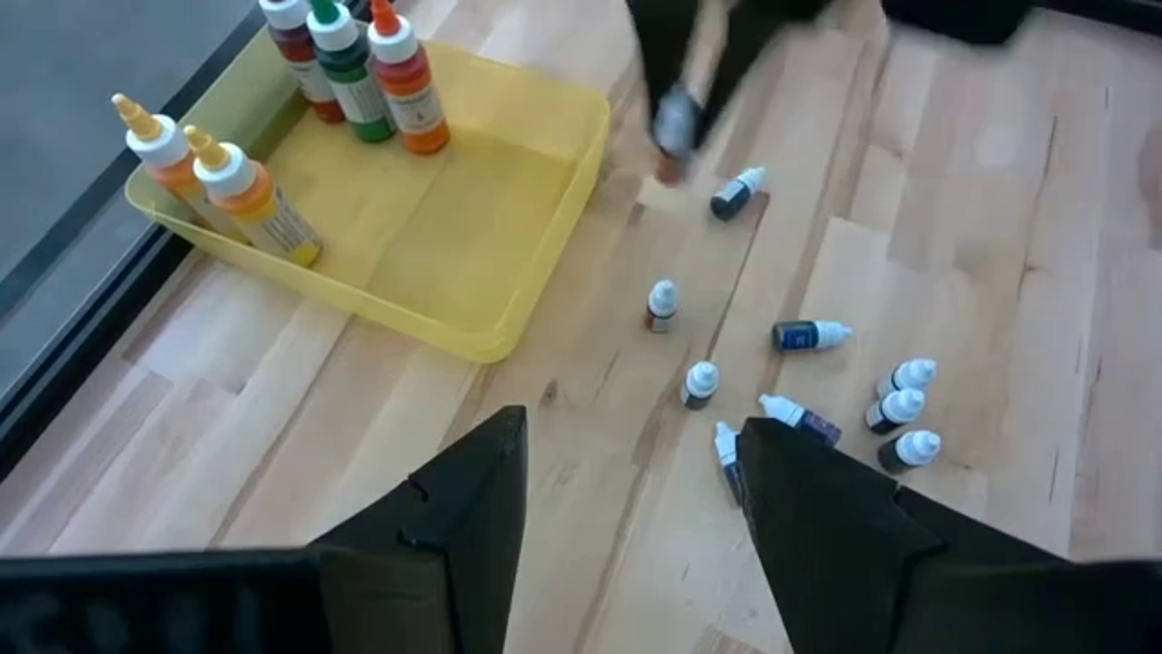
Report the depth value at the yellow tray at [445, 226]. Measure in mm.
416 millimeters.
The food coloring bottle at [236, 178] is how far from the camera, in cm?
32.3 centimeters.
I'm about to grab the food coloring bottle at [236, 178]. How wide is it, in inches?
1.2 inches.
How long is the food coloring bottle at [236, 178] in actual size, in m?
0.103 meters.
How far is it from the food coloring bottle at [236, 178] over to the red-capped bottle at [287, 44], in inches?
4.9 inches.
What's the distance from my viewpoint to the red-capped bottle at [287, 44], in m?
0.388 meters.
